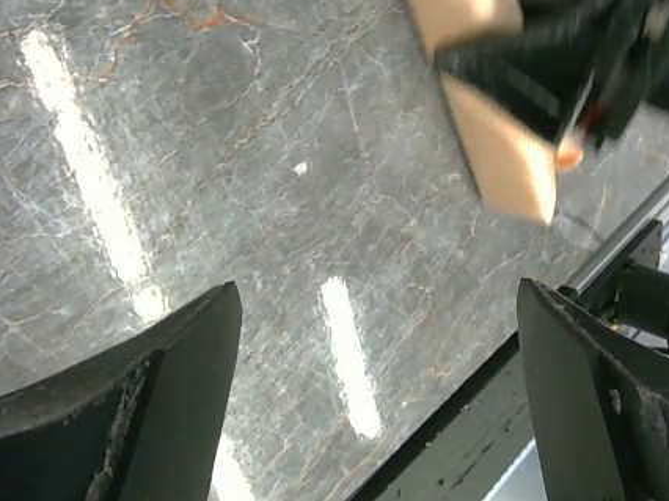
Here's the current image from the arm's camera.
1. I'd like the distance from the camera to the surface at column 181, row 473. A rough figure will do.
~11 centimeters
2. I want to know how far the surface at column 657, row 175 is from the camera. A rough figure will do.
~62 centimeters
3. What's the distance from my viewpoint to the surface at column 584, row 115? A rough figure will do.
~28 centimeters
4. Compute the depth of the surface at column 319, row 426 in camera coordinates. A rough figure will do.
~36 centimeters
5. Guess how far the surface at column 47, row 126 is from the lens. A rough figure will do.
~21 centimeters
